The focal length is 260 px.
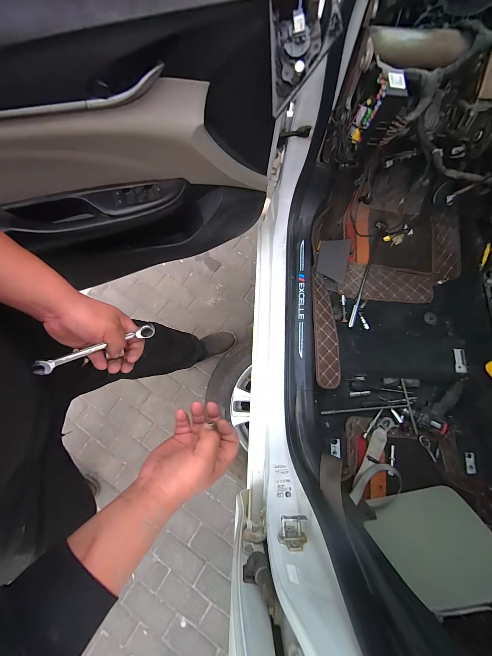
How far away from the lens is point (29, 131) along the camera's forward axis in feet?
1.305

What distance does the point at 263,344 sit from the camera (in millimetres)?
998

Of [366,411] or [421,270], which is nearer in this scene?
[366,411]

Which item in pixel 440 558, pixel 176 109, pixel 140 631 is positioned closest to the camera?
pixel 176 109

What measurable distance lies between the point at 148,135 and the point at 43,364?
0.435 meters

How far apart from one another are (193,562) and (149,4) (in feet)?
5.042

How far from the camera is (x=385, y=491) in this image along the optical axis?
0.809 m

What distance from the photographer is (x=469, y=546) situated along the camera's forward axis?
0.661 metres

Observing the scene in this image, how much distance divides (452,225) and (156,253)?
3.479ft

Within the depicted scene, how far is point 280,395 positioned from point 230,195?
68.2cm

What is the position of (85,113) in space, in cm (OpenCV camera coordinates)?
(-25.4, -33.9, 40.6)

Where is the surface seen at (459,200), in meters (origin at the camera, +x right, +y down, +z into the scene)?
(0.762, -0.455, 0.915)

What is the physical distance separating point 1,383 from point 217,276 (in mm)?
1053

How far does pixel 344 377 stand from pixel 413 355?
242 millimetres

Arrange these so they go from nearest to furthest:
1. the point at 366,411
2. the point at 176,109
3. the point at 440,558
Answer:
the point at 176,109
the point at 440,558
the point at 366,411

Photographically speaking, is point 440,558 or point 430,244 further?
point 430,244

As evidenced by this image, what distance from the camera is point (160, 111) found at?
44.6 cm

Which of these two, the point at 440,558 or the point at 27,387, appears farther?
the point at 440,558

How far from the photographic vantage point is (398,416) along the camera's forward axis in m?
0.878

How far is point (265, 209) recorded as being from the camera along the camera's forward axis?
3.519ft

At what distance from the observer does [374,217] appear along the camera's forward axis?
1105mm

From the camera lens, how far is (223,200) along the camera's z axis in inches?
27.30

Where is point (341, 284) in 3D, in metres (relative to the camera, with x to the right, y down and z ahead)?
(0.367, -0.168, 0.986)
